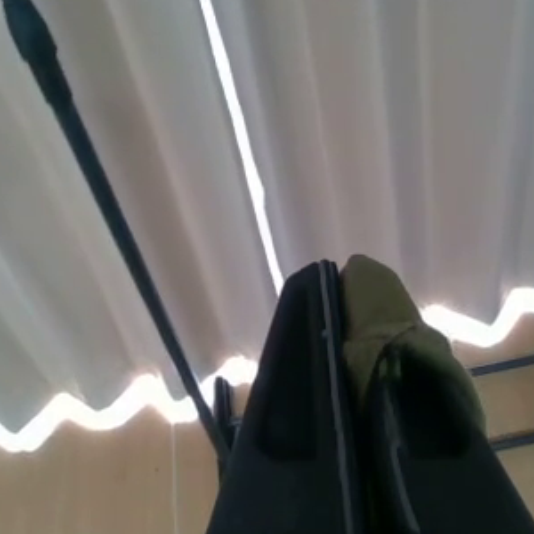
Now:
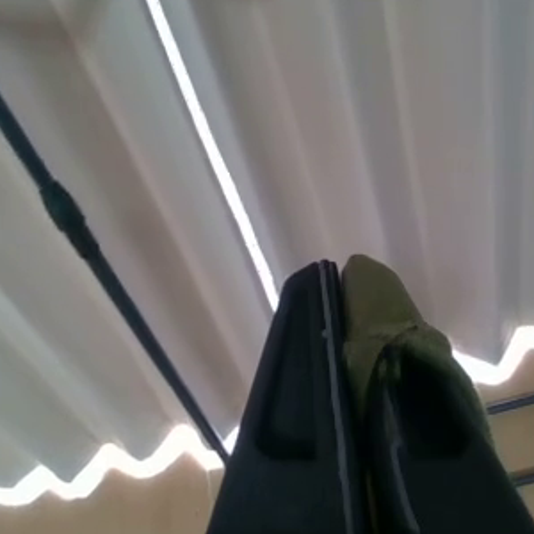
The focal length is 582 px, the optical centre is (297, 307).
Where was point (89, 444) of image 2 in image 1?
[42, 390]
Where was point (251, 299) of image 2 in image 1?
[237, 221]
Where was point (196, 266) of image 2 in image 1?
[178, 178]
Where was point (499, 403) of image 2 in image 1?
[490, 363]
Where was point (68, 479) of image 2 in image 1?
[15, 430]
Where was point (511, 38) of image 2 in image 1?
out of view
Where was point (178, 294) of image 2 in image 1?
[155, 211]
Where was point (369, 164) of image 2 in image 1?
[382, 62]
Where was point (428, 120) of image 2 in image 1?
[449, 18]
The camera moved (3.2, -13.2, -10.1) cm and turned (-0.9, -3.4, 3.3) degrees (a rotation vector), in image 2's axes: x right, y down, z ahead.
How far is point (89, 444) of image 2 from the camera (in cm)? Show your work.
Same point in image 1: (42, 390)
Lens distortion: small
Corrected for the turn = (42, 390) rotated by (0.9, 3.4, -3.3) degrees = (87, 392)
Shift in y = 392 - 444 = -52 px
Pixels from centre = 392 - 307 = 85 px
Depth = (focal length * move down - pixels from centre * move ahead) / shift = (582 * (-13.2) - 85 * (-10.1)) / (-52) = (-7682.4 - (-858.5)) / (-52) = -6823.9 / (-52) = 131.2 cm
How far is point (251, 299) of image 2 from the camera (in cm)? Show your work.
Same point in image 1: (237, 221)
Lens distortion: small
Corrected for the turn = (237, 221) rotated by (0.9, 3.4, -3.3) degrees = (267, 215)
Shift in y = 215 - 299 = -84 px
Pixels from centre = 215 - 307 = -92 px
Depth = (focal length * move down - pixels from centre * move ahead) / shift = (582 * (-13.2) - (-92) * (-10.1)) / (-84) = (-7682.4 - 929.2) / (-84) = -8611.6 / (-84) = 102.5 cm
